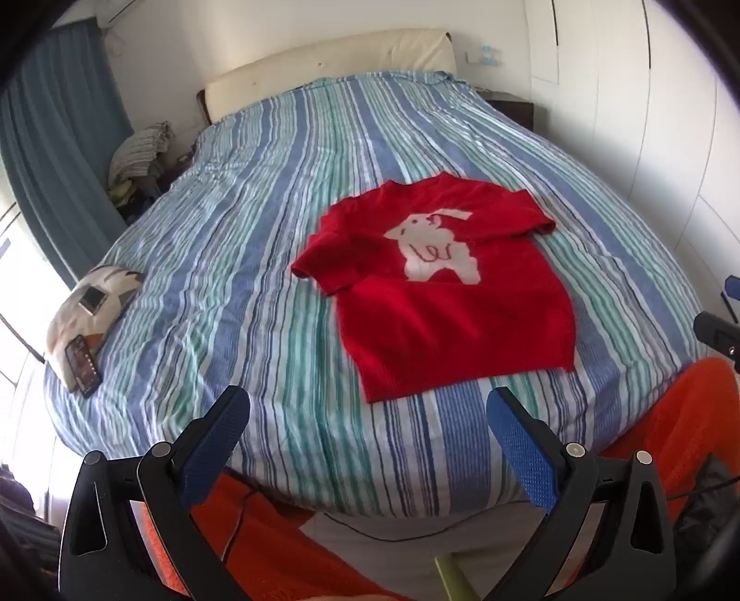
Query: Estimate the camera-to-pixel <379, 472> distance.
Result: 11 in.
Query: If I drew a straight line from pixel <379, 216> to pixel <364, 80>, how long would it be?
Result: 55 in.
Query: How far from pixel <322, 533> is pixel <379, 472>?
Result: 21 in.
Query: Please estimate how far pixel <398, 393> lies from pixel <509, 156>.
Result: 28 in.
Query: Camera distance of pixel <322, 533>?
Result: 23 in.
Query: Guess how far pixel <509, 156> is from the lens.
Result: 26 in.
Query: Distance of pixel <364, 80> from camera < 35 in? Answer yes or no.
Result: No.
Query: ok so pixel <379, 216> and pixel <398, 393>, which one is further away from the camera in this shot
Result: Pixel <379, 216>.
